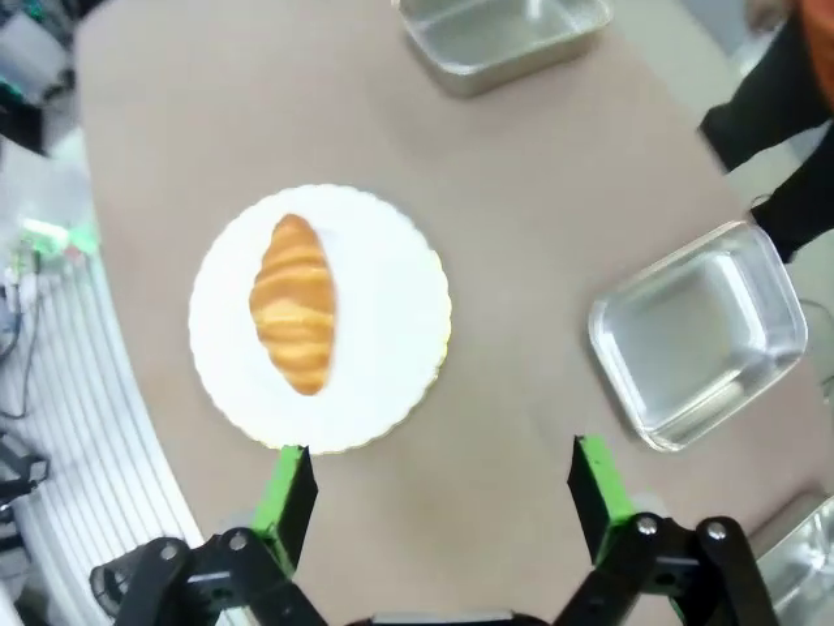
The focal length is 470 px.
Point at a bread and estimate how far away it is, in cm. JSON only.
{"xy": [291, 299], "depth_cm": 34.4}
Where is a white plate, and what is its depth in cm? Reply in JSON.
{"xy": [388, 279], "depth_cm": 38.0}
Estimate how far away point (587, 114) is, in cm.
39.0
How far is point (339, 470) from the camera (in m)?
0.372
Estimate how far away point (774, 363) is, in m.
0.317
